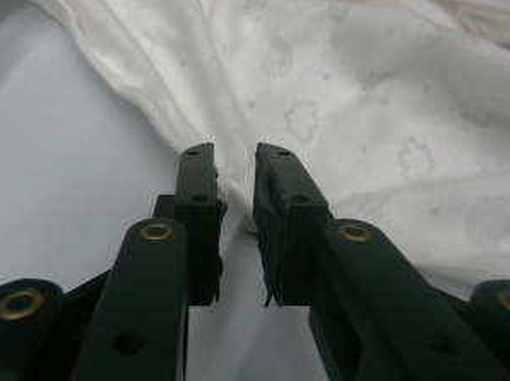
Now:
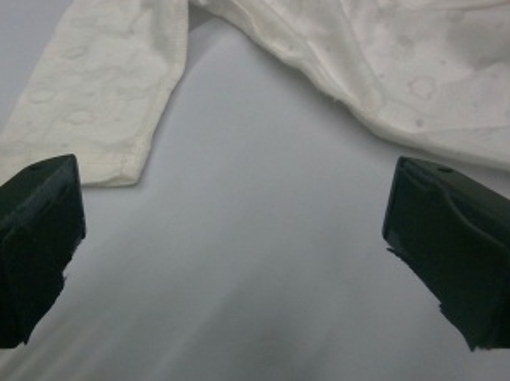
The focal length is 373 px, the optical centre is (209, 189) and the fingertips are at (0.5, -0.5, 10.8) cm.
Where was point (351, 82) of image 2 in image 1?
[210, 122]
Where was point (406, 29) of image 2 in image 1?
[280, 28]
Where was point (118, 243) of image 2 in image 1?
out of view
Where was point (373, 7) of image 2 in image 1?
out of view
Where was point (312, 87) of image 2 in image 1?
[154, 134]
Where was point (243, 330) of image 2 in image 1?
out of view
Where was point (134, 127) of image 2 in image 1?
out of view
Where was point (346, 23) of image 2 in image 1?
[203, 23]
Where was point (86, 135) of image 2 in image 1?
out of view
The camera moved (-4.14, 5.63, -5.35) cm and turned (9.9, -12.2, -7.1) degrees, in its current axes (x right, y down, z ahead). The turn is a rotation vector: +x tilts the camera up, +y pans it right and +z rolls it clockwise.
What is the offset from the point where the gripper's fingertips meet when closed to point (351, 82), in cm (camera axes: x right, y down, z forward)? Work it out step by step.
Same point in image 1: (210, 122)
Lens distortion: small
Corrected for the turn = (210, 122) rotated by (-9.9, 12.2, 7.1) degrees = (294, 192)
Shift in y = 192 - 82 = 110 px
Pixels from centre = 192 - 189 = 3 px
Depth = (focal length * move down - pixels from centre * move ahead) / shift = (373 * 5.63 - 3 * (-5.35)) / 110 = (2099.99 - (-16.05)) / 110 = 2116.04 / 110 = 19.2 cm
Right of the camera = (x - centre x) * depth / focal length = (351 - 209) * 19.2 / 373 = 7.3 cm
Down from the camera = (y - centre y) * depth / focal length = (82 - 189) * 19.2 / 373 = -5.5 cm
Offset = (right, down, depth) - fingertips = (7.3, -5.5, 19.2) - (0.5, -0.5, 10.8) = (6.8, -5.0, 8.4) cm
Would the fingertips close on that exact spot? no
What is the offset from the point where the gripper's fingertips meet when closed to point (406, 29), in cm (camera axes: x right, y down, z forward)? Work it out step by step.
Same point in image 1: (280, 28)
Lens distortion: small
Corrected for the turn = (280, 28) rotated by (-9.9, 12.2, 7.1) degrees = (377, 106)
Shift in y = 106 - 29 = 77 px
Pixels from centre = 106 - 189 = -83 px
Depth = (focal length * move down - pixels from centre * move ahead) / shift = (373 * 5.63 - (-83) * (-5.35)) / 77 = (2099.99 - 444.05) / 77 = 1655.94 / 77 = 21.5 cm
Right of the camera ~ 11.5 cm
Down from the camera ~ -9.4 cm
Offset = (right, down, depth) - fingertips = (11.5, -9.4, 21.5) - (0.5, -0.5, 10.8) = (11.0, -8.9, 10.7) cm
Would the fingertips close on that exact spot? no
